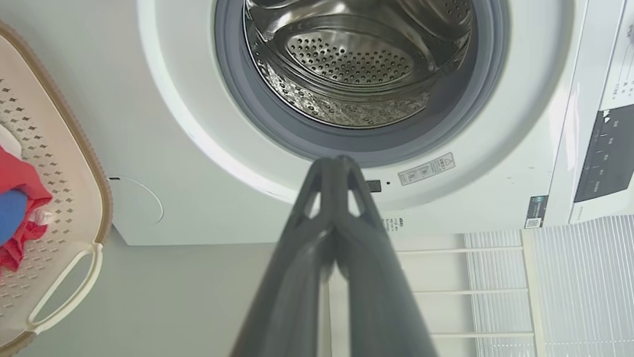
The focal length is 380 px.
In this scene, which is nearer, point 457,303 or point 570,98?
point 570,98

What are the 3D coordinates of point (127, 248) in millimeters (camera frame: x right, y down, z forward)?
(-360, 130, 758)

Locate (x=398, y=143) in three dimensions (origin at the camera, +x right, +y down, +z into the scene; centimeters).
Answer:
(11.4, -4.9, 51.8)

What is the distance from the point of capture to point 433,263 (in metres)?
1.985

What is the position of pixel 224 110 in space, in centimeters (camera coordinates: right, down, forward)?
(-12.3, -9.2, 51.0)

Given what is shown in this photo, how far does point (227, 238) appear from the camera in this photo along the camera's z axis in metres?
0.659

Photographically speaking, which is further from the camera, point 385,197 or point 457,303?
point 457,303

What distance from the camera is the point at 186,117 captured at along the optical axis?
1.693 feet

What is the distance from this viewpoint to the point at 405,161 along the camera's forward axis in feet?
1.735

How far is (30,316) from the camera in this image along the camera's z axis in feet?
1.362

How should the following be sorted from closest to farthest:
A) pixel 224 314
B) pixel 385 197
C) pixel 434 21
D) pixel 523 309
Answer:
pixel 385 197 → pixel 434 21 → pixel 224 314 → pixel 523 309

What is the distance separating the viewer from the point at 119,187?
611 mm

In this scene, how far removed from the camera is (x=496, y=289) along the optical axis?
186.9 cm

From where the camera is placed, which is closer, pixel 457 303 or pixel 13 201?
pixel 13 201

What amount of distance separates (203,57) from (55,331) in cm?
47.3

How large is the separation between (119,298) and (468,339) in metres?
1.717

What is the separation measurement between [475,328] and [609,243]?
0.782 meters

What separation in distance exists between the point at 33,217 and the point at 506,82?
61.2 centimetres

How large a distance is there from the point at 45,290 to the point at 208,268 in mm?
615

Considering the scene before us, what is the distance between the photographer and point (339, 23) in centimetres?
78.6

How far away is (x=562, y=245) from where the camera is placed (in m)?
1.800

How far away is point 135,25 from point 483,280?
1.941 metres

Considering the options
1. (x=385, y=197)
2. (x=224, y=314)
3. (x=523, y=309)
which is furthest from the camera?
(x=523, y=309)
